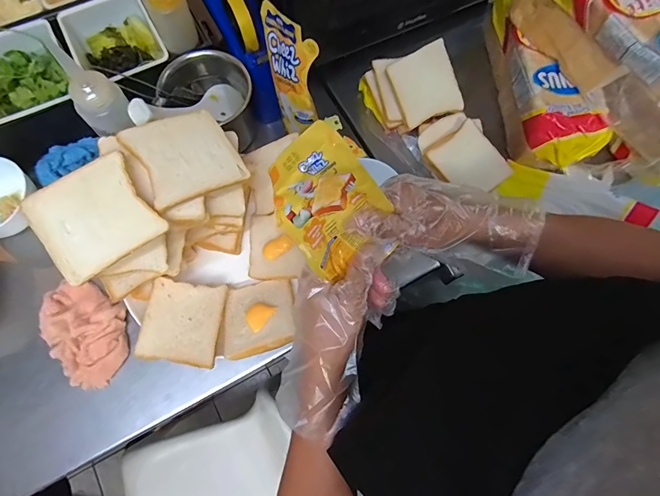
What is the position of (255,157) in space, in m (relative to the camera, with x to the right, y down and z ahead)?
(-0.096, -0.116, 0.450)

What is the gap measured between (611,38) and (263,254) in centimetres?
47.8

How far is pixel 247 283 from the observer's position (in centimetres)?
45.1

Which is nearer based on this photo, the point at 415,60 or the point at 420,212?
the point at 420,212

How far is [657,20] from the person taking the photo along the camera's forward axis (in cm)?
40.6

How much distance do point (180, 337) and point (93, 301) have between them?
142 mm

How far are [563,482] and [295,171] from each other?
0.239 meters

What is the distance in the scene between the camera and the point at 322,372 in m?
0.296

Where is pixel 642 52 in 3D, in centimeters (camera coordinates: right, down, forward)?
(33.9, -21.2, 39.9)

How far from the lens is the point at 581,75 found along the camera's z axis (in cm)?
46.9

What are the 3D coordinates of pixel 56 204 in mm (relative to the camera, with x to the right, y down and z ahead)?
(-238, -38, 297)

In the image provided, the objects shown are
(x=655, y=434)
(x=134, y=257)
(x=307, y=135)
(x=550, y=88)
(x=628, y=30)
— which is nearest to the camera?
(x=655, y=434)

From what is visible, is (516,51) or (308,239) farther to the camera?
(516,51)

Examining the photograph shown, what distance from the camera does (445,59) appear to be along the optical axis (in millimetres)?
487

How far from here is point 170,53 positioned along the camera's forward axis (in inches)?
18.10

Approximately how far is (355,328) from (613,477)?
0.570 feet

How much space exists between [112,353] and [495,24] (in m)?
0.717

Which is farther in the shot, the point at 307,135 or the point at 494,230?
the point at 494,230

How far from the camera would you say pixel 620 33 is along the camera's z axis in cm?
40.9

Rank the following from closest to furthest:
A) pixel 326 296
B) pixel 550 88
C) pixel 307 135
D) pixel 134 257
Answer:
pixel 307 135
pixel 326 296
pixel 134 257
pixel 550 88

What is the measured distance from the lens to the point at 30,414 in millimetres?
417

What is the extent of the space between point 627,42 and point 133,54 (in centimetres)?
63.0

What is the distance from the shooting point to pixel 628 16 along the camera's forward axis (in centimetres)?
40.5
